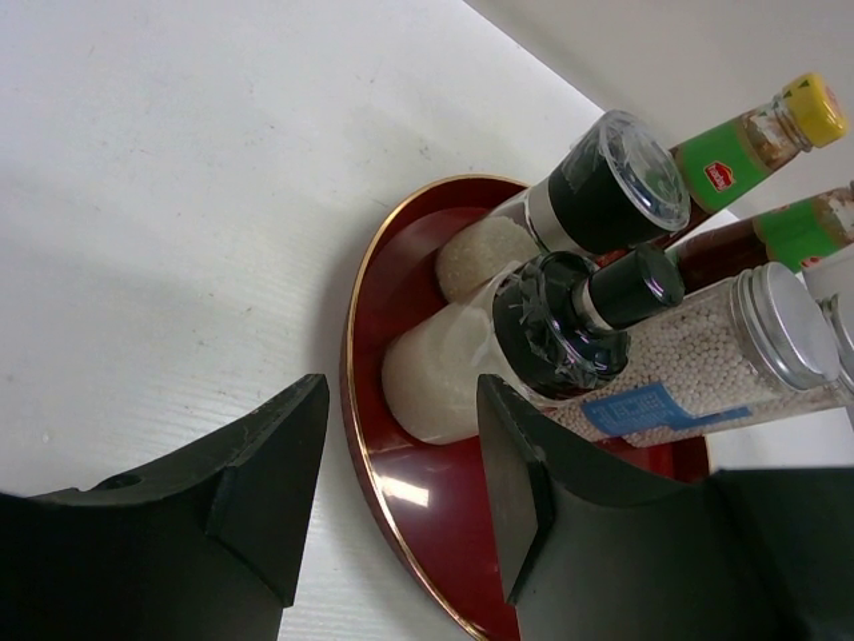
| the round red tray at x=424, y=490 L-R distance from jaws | 0.9 cm to the right |
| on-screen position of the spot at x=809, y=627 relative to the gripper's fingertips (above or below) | Below |
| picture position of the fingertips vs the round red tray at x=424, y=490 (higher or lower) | Higher |
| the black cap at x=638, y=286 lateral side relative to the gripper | Right |
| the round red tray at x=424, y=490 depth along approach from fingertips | 2.2 cm |
